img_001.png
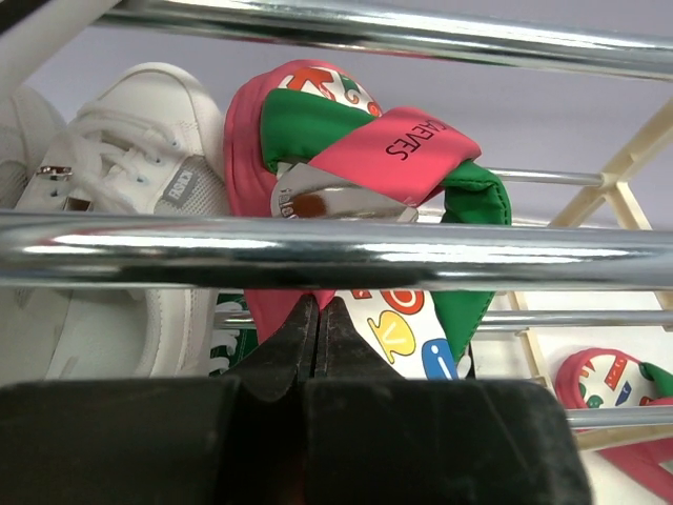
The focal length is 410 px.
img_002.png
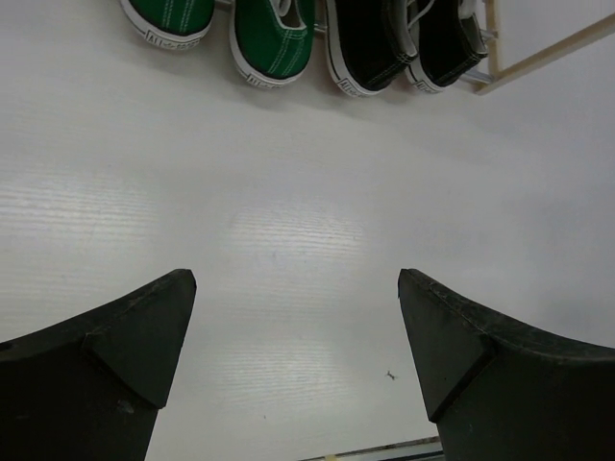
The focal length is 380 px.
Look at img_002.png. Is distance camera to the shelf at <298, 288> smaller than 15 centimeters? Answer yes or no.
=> no
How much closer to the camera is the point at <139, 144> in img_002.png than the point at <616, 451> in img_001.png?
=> 7.2 centimeters
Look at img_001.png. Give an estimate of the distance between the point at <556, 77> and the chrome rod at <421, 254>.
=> 39.6 centimeters
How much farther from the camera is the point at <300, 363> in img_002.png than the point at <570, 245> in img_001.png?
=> 29.5 centimeters
